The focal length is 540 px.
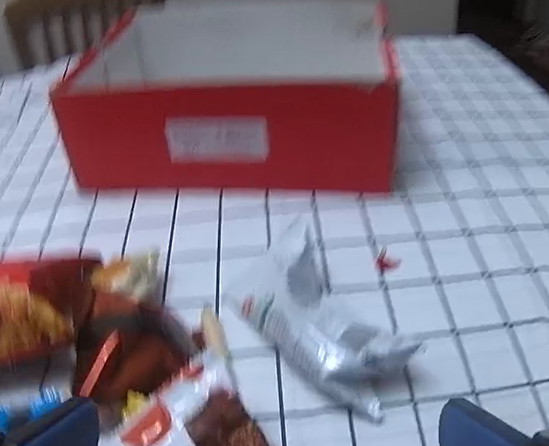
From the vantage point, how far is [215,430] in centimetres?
23.0

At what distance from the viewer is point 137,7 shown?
119.0 cm

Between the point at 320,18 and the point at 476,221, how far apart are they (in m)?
0.28

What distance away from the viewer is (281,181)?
0.44m

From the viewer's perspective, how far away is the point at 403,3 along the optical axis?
1343 mm

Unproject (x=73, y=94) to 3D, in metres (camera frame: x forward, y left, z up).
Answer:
(0.400, 0.159, 0.105)

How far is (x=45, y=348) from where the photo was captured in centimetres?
29.3

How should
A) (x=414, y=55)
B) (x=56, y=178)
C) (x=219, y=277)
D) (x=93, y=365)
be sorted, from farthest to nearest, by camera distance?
(x=414, y=55), (x=56, y=178), (x=219, y=277), (x=93, y=365)

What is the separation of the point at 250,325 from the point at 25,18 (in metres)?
1.21

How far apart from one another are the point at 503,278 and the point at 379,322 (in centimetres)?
10.1

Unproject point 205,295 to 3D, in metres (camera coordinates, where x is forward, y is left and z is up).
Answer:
(0.365, 0.047, -0.049)

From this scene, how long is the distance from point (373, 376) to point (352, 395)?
1.26 inches

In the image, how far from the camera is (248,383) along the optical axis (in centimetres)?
30.6

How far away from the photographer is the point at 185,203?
45.0 cm

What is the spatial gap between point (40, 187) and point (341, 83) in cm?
30.6

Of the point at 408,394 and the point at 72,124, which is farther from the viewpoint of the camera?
the point at 72,124

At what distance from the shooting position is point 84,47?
1.29 m

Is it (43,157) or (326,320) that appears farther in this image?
(43,157)

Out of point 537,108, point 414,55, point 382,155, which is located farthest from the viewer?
point 414,55

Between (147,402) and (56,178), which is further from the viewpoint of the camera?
(56,178)

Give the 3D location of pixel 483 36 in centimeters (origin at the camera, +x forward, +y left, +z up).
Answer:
(271.9, -115.3, 106.1)

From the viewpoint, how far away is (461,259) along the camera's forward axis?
37.6cm

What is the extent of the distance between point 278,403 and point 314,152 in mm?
200
